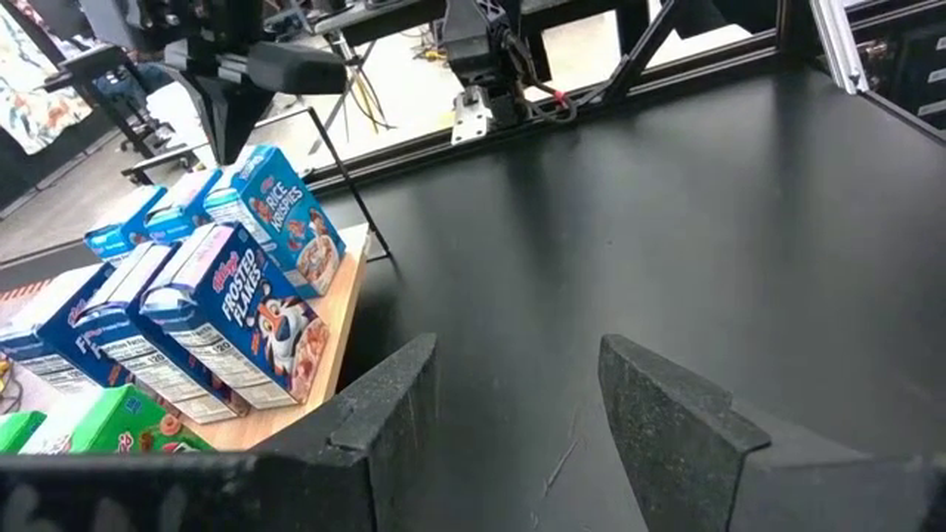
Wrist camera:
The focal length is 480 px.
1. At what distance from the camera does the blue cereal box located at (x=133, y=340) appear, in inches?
11.5
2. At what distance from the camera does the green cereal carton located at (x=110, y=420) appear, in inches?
8.2
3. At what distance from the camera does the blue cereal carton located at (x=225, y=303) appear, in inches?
11.3
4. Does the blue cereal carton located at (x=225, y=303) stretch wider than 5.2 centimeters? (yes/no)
yes
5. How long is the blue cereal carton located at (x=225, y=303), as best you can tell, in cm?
12.2
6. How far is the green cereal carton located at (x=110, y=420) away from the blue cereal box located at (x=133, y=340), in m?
0.099
